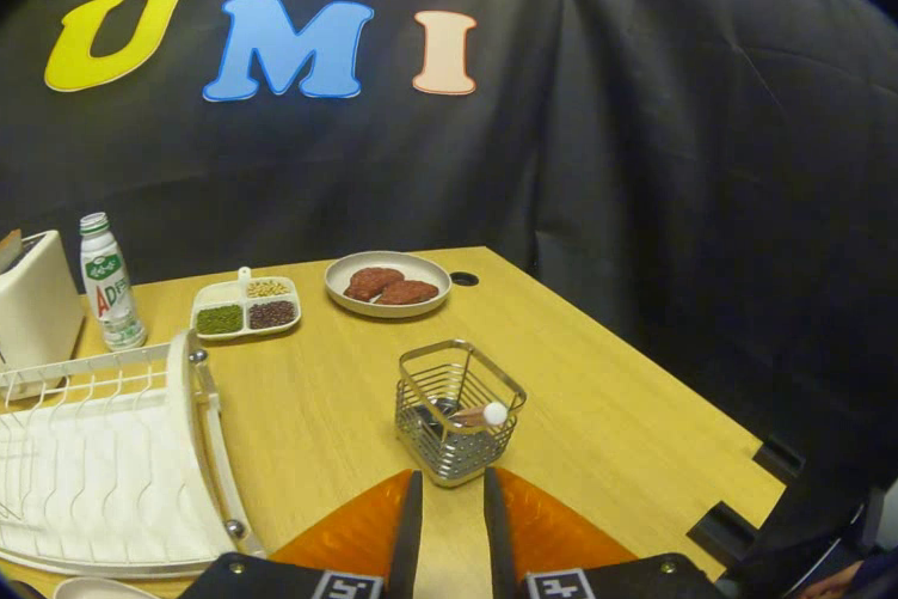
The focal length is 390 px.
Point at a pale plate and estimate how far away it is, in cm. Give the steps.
Position in the image: (413, 266)
Opposite edges: (326, 285), (451, 285)
Size in the image = 451 - 326 = 125 px
True size: about 20.0 cm
Distance = focal length * true size / size in the image = 390 * 20.0 / 125 = 62.4 cm
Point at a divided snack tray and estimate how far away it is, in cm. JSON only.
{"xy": [216, 295], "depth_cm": 50.0}
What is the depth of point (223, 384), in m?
0.370
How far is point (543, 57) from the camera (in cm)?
82.7
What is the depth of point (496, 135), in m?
0.890
